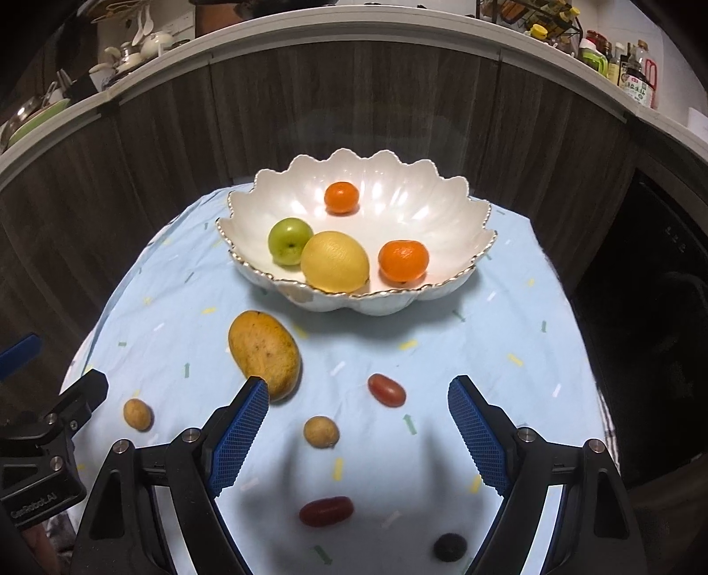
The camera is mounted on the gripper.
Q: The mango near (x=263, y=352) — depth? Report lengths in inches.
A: ~7 inches
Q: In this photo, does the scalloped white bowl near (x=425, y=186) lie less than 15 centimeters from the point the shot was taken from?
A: no
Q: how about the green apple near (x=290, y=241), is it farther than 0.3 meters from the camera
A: no
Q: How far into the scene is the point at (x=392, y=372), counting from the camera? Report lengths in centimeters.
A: ~20 centimeters
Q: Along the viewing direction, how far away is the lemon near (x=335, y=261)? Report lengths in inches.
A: ~9 inches
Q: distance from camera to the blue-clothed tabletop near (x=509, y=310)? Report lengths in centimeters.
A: ~24 centimeters
